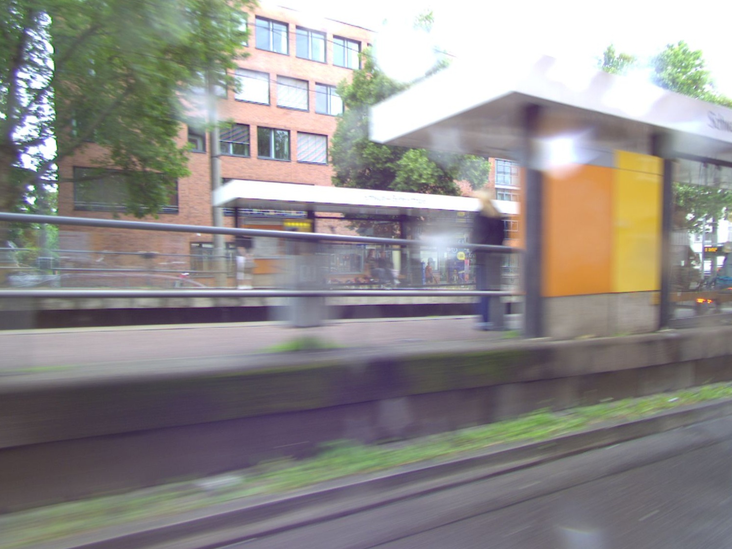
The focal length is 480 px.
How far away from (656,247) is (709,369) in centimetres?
206

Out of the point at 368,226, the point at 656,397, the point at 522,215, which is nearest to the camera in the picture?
the point at 522,215

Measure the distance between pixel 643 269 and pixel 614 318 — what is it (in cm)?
77

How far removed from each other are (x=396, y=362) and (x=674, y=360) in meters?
4.24

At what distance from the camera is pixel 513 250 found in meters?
5.38

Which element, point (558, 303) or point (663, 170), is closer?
point (558, 303)

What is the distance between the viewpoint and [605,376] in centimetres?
553

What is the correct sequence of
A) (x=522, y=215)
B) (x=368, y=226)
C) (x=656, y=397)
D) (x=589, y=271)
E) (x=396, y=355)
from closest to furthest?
(x=396, y=355) < (x=522, y=215) < (x=589, y=271) < (x=656, y=397) < (x=368, y=226)

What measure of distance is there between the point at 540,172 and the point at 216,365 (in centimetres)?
366

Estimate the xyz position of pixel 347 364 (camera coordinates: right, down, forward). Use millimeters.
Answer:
(-151, 684, 3830)

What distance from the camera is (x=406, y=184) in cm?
2060

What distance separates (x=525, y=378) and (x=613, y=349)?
4.68 ft

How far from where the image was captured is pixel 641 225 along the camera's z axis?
5916 mm

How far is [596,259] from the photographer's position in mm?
5503

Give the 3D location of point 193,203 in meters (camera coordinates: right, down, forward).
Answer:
(-10.16, -4.00, 28.10)

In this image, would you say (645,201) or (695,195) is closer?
(645,201)

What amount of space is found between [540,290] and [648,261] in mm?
1872

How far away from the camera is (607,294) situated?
221 inches

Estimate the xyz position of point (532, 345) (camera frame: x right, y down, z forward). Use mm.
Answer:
(1672, 689, 4923)

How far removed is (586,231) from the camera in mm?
5383

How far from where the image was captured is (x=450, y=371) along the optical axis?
164 inches

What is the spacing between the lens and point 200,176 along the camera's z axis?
28.3m

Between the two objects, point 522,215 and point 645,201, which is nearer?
point 522,215
